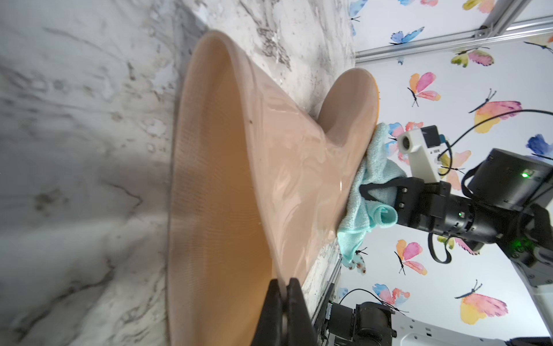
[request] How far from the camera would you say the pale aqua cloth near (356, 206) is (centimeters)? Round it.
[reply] Looks like 27 centimeters.
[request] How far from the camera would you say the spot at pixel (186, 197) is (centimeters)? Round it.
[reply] Looks like 10 centimeters.
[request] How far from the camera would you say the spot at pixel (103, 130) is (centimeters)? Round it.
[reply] Looks like 7 centimeters.
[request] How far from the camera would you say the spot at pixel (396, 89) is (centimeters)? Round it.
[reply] Looks like 73 centimeters.
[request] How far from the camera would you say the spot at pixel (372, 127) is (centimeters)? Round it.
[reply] Looks like 26 centimeters.
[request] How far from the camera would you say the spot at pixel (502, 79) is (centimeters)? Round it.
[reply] Looks like 60 centimeters.
